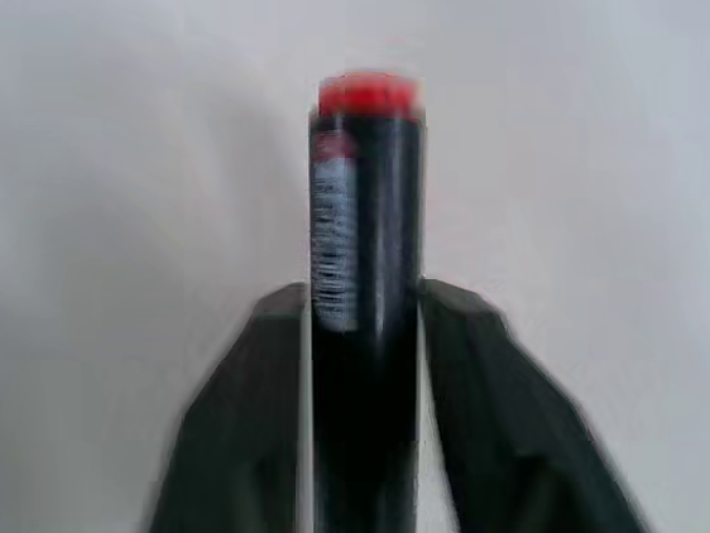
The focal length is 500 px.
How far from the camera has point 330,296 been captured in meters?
0.084

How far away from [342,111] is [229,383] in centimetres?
4.5

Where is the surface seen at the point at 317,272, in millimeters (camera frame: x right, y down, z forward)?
(-6, 1, 85)

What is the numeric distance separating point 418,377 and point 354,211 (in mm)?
33

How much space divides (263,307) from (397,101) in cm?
4.0

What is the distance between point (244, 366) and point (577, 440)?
0.044 metres

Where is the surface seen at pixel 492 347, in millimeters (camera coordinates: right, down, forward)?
(19, 11, 71)

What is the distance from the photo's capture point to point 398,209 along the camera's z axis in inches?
3.23

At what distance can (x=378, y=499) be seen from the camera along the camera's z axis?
0.279ft

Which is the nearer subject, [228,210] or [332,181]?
[332,181]

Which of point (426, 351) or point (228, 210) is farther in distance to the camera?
point (228, 210)

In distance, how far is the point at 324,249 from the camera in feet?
0.275

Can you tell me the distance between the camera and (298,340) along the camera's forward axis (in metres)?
0.074

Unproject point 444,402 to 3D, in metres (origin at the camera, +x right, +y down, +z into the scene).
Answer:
(0.013, 0.020, 0.075)

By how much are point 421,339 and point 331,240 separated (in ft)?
0.080

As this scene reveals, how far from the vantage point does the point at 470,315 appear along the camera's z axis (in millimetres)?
76

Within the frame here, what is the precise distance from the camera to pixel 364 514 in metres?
0.085

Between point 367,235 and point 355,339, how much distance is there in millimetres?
17

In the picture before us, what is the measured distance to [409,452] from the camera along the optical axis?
89mm

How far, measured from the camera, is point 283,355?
7.1 cm

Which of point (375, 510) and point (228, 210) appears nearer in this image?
point (375, 510)
